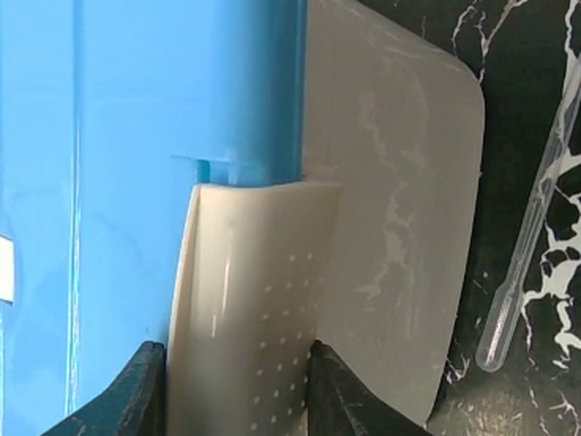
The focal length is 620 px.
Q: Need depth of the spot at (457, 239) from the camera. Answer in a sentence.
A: The estimated depth of the spot at (457, 239) from the camera is 26.6 cm.
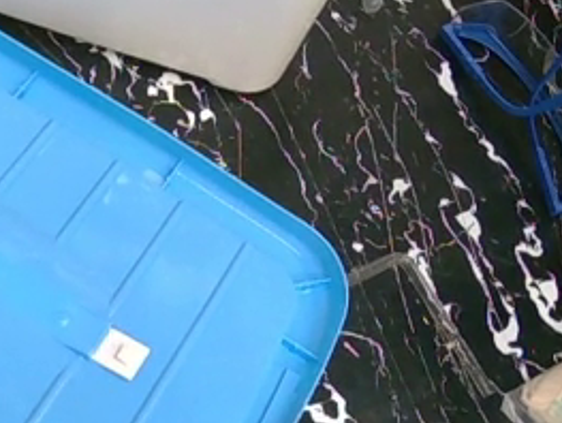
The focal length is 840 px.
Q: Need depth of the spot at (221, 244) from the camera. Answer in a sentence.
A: The estimated depth of the spot at (221, 244) from the camera is 44.8 cm.
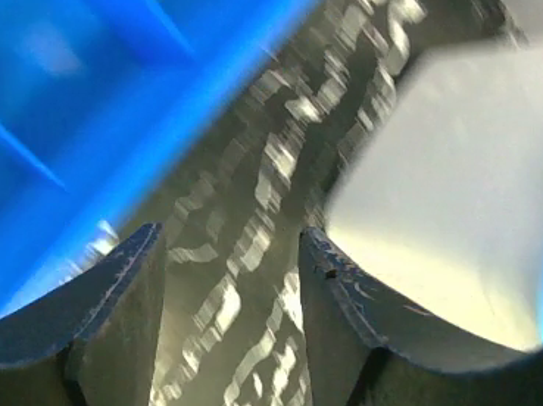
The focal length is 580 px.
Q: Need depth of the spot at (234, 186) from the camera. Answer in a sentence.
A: The estimated depth of the spot at (234, 186) from the camera is 35.7 cm.
